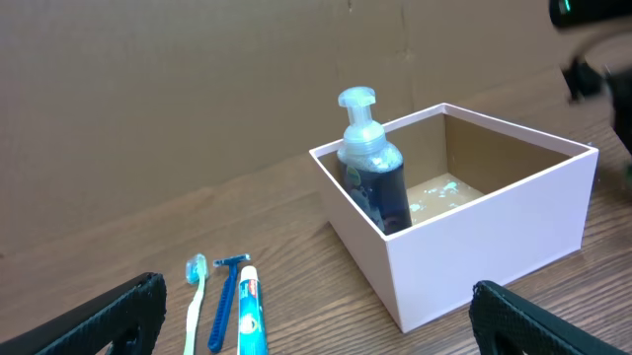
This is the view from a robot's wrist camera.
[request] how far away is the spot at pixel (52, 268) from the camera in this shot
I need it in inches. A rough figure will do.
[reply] approximately 19in
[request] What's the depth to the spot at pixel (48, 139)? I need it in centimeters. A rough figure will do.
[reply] approximately 51cm
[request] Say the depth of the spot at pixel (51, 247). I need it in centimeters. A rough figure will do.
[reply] approximately 56cm
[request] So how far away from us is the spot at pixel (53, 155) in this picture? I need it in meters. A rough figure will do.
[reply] approximately 0.52m
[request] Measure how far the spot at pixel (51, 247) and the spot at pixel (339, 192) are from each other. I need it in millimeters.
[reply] approximately 563mm
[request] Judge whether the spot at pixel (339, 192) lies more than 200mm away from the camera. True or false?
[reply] true
